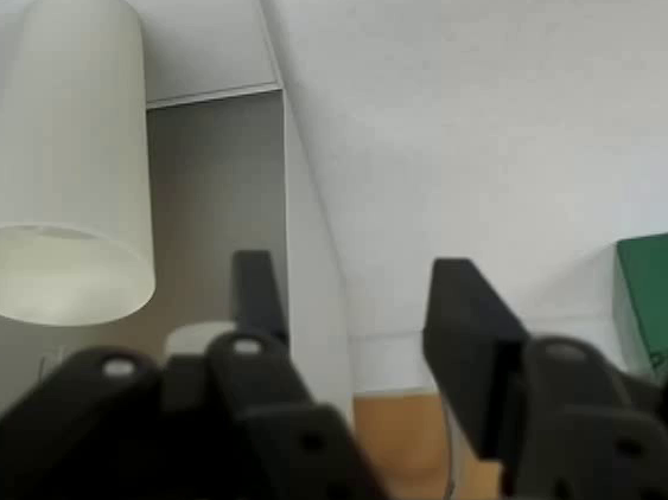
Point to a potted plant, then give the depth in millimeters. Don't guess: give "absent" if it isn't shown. absent
